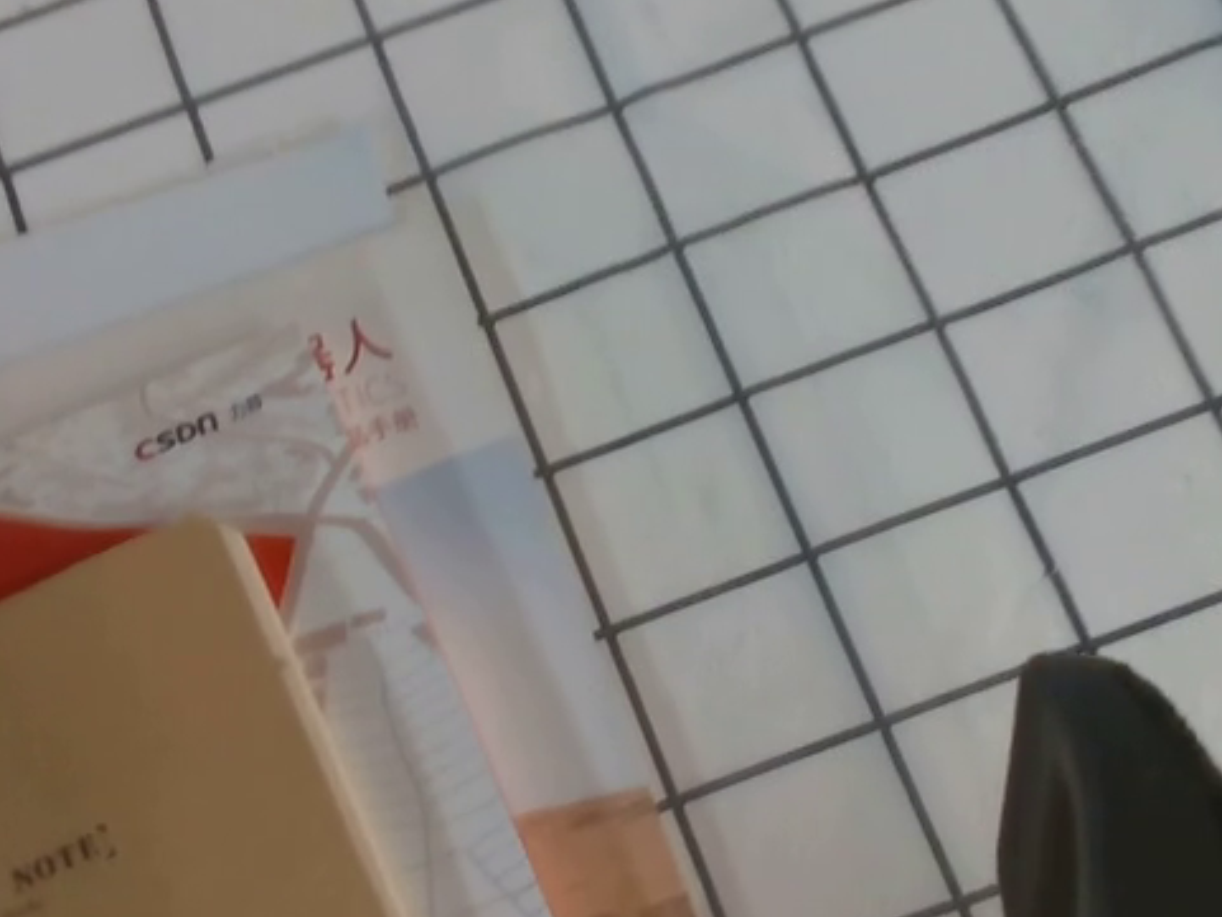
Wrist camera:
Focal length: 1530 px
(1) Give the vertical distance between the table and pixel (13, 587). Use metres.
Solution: 0.029 m.
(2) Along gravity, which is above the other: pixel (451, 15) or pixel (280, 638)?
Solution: Pixel (280, 638).
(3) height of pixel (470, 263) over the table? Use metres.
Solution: 0.000 m.
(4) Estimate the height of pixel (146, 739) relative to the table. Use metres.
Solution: 0.036 m.
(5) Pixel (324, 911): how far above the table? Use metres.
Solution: 0.034 m.
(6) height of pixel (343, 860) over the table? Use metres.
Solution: 0.034 m.
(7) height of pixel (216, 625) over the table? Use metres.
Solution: 0.037 m.
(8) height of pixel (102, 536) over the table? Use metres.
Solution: 0.028 m.
